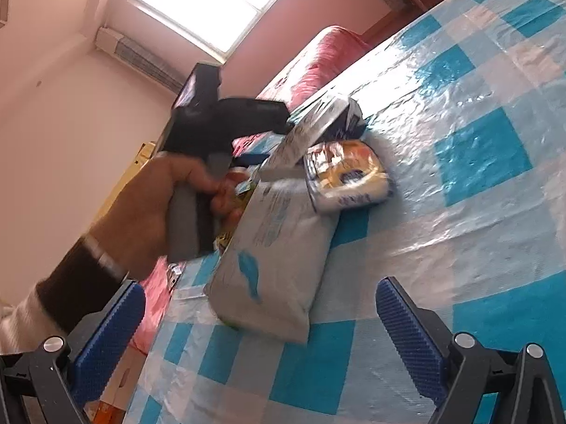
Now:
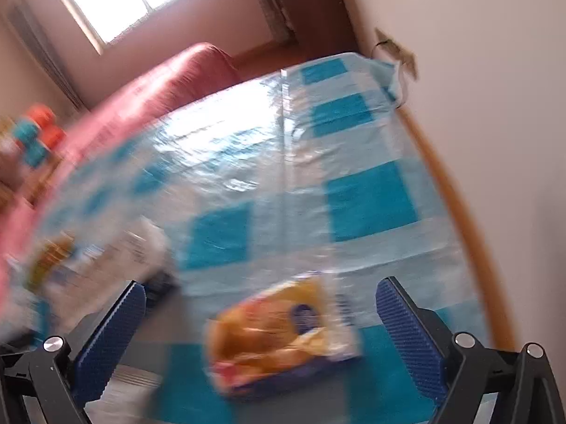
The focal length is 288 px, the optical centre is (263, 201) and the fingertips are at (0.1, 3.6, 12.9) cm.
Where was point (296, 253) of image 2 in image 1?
out of view
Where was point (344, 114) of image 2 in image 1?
[537, 14]
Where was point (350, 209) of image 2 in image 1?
out of view
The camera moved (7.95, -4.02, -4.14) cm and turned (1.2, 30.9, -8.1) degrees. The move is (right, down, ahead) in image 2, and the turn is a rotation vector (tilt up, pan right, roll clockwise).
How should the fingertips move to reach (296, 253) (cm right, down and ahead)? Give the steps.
In image 1: out of view, so can't triangulate
Depth ≈ 18.4 cm
Right of the camera = (x - centre x) × depth / focal length = (296 - 263) × 18.4 / 288 = 2.1 cm
Down from the camera = (y - centre y) × depth / focal length = (253 - 201) × 18.4 / 288 = 3.3 cm
Offset = (right, down, depth) - fingertips = (2.1, 3.3, 18.4) - (0.1, 3.6, 12.9) = (2.0, -0.3, 5.5) cm
Between the fingers? no
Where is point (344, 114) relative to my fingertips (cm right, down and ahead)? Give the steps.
In image 1: (537, 14)
Lens distortion: too large to triangulate
Depth ≈ 26.0 cm
Right of the camera ≈ 7.7 cm
Down from the camera ≈ -8.4 cm
Offset = (right, down, depth) - fingertips = (7.7, -8.4, 26.0) - (0.1, 3.6, 12.9) = (7.6, -12.0, 13.1) cm
Between the fingers? no
